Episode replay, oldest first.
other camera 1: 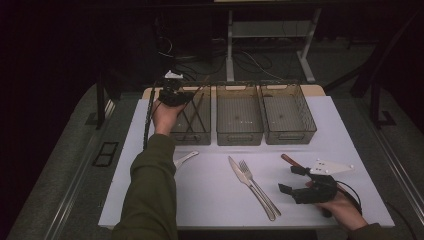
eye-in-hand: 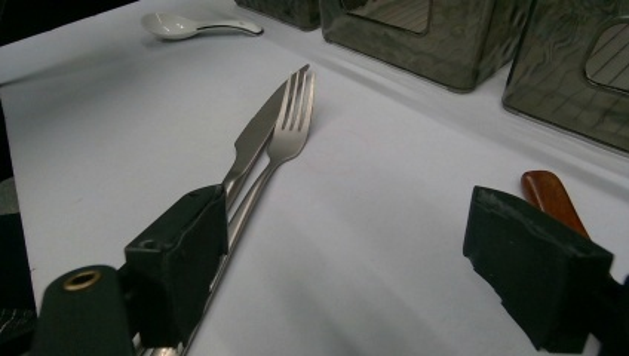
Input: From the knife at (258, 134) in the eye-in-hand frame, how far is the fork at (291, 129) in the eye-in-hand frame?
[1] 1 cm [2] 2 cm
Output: 2
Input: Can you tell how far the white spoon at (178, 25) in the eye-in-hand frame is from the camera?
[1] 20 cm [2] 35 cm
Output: 2
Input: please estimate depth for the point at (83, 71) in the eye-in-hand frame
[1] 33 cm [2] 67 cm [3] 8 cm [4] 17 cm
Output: 1
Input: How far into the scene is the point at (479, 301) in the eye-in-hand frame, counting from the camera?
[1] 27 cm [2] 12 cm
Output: 2
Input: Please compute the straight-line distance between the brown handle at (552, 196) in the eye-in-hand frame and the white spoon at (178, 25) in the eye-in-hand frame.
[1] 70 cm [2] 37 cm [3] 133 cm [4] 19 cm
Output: 2
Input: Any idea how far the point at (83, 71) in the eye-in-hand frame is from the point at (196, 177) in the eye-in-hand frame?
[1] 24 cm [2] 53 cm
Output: 1
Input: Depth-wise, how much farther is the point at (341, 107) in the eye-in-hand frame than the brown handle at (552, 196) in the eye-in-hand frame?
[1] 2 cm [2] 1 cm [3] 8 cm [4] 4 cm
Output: 3
